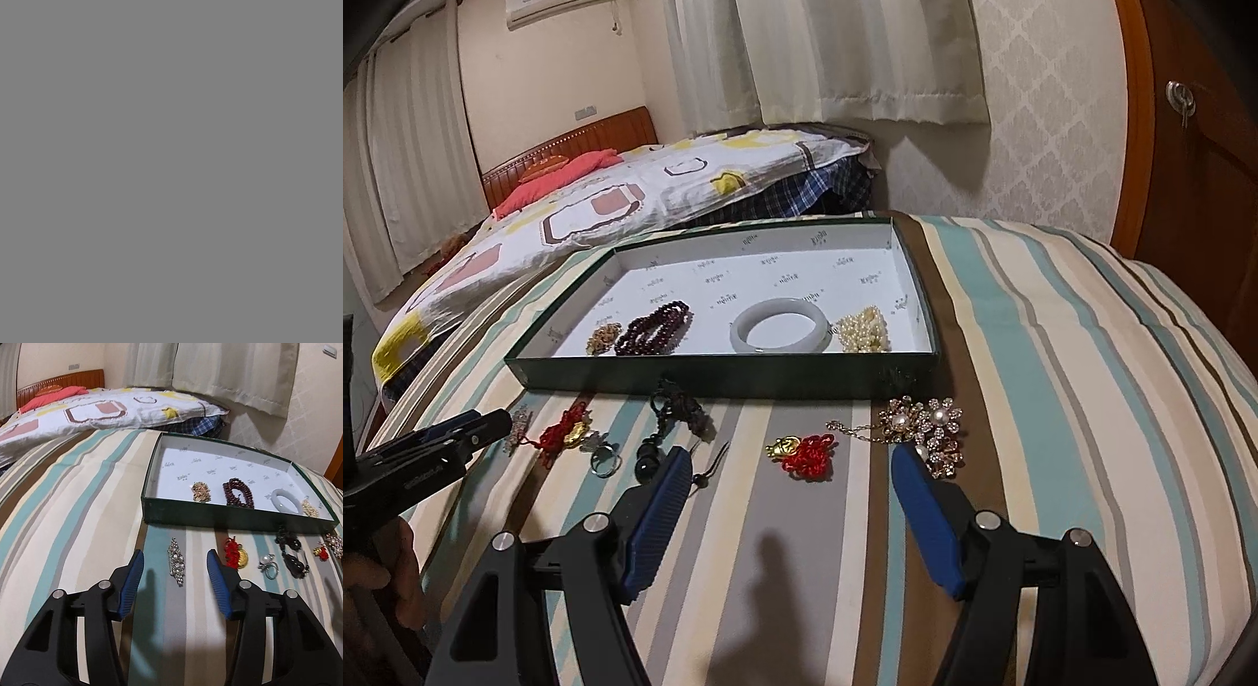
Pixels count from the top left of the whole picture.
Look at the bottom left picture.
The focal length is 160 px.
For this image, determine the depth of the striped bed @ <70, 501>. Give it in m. Roughly 0.186 m.
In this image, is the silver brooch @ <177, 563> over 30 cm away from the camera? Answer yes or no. No
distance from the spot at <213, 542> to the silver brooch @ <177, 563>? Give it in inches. About 1.9 in.
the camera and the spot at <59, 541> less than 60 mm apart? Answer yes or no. No
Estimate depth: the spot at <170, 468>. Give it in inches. Estimated at 10.4 in.
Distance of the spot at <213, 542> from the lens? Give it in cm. It's about 16.8 cm away.
